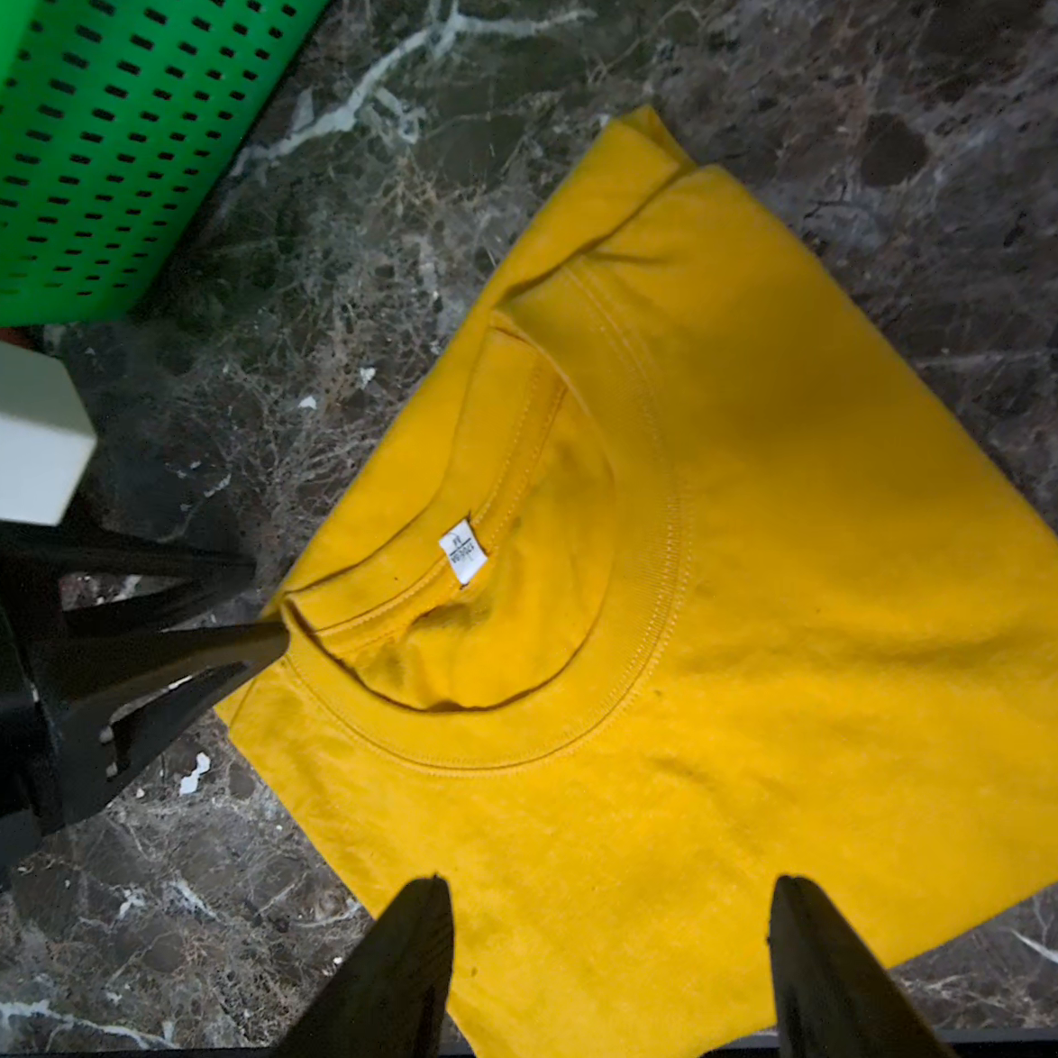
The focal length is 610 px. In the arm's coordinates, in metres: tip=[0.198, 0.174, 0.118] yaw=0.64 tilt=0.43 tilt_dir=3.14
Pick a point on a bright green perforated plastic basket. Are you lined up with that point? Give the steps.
Bright green perforated plastic basket: pixel (66, 122)
Going straight down, the gripper lands at: (715, 664)
Gap right in the image ~ -0.177 m
Gap up in the image ~ 0.142 m
Image right, in the arm's axes = (cos(yaw), sin(yaw)) = (cos(0.64), sin(0.64)) = (0.802, 0.597)
Image up, in the arm's axes = (-sin(yaw), cos(yaw)) = (-0.597, 0.802)
Move = gap right * image right + gap up * image up = -0.177 * (0.802, 0.597) + 0.142 * (-0.597, 0.802) = (-0.227, 0.008) m
Target = tip + move = (0.198, 0.174) + (-0.227, 0.008) = (-0.029, 0.182) m
Distance to move = sqrt((-0.227)**2 + 0.008**2) = 0.227 m
Lined up (within 0.02 m)? 0.227 >= 0.02, so no
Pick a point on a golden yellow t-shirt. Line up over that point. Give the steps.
Golden yellow t-shirt: pixel (775, 655)
Going straight down, the gripper lands at: (715, 664)
Gap right in the image ~ 0.017 m
Gap up in the image ~ 0.005 m
Image right, in the arm's axes = (cos(yaw), sin(yaw)) = (cos(0.64), sin(0.64)) = (0.802, 0.597)
Image up, in the arm's axes = (-sin(yaw), cos(yaw)) = (-0.597, 0.802)
Move = gap right * image right + gap up * image up = 0.017 * (0.802, 0.597) + 0.005 * (-0.597, 0.802) = (0.011, 0.014) m
Target = tip + move = (0.198, 0.174) + (0.011, 0.014) = (0.209, 0.188) m
Distance to move = sqrt(0.011**2 + 0.014**2) = 0.018 m
Lined up already (within 0.02 m)? 0.018 < 0.02, so yes
